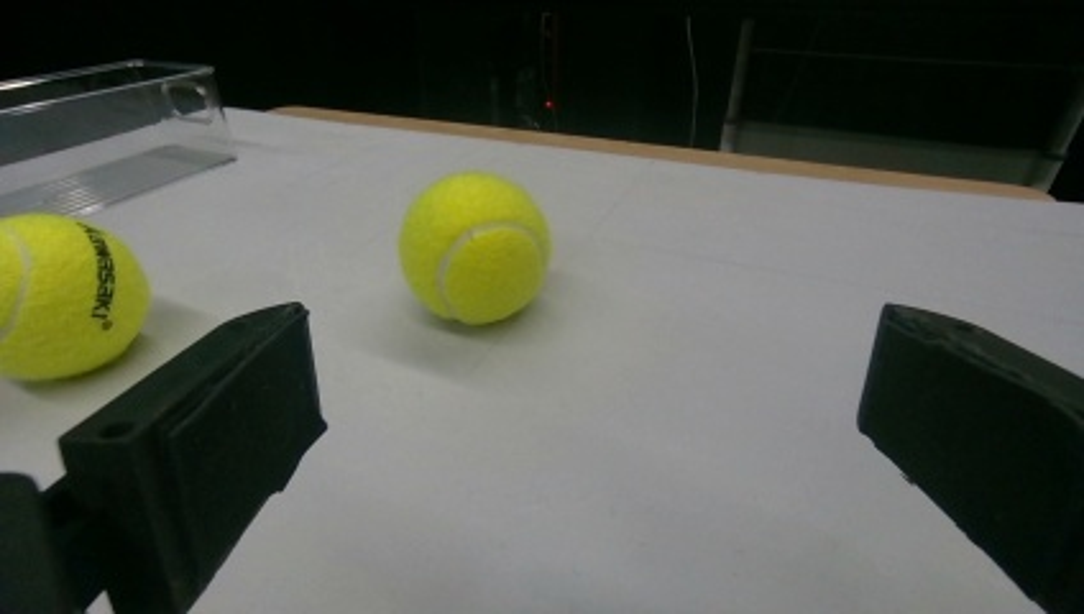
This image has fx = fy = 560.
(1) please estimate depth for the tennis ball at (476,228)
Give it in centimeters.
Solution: 21.9 centimetres.
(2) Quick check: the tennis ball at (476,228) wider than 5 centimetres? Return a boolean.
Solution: True
